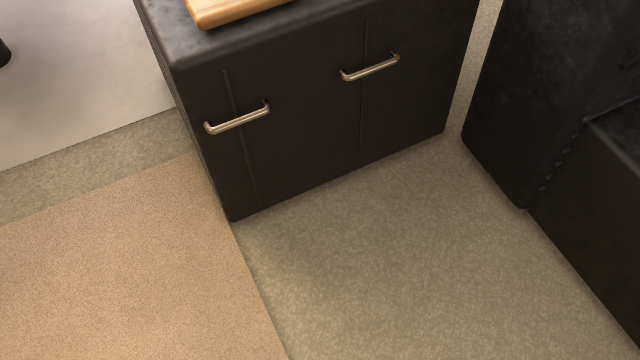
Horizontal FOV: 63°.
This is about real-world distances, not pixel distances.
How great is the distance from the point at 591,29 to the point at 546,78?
0.704ft

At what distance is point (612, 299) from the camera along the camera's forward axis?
1569 mm

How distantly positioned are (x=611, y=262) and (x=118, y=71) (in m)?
2.001

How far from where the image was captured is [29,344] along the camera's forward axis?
1.614 m

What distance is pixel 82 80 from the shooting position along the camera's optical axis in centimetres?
221.9

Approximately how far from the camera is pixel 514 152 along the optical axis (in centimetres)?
166.4

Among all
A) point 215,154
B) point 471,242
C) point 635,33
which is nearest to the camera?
point 635,33

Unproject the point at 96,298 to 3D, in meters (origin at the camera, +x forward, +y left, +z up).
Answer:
(1.687, 0.729, -0.386)

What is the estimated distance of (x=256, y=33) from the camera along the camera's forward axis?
122.4 centimetres

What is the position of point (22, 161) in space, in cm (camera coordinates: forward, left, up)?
(199.9, 114.9, 7.1)

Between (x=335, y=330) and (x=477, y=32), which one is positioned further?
(x=477, y=32)

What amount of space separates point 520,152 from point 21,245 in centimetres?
170.9

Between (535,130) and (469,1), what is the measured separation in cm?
42.1

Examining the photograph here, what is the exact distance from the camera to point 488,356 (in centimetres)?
156.2

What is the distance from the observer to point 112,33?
7.783ft

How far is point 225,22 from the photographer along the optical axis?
4.030 ft

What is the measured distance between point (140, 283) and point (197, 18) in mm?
932

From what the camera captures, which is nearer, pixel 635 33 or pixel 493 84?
pixel 635 33

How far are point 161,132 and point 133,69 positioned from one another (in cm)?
38.4

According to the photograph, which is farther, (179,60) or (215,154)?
(215,154)

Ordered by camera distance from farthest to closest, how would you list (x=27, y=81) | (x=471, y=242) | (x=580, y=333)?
1. (x=27, y=81)
2. (x=471, y=242)
3. (x=580, y=333)

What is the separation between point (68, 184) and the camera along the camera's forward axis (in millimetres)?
1946

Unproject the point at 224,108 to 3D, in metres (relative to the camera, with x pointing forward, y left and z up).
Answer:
(1.348, 0.249, 0.186)
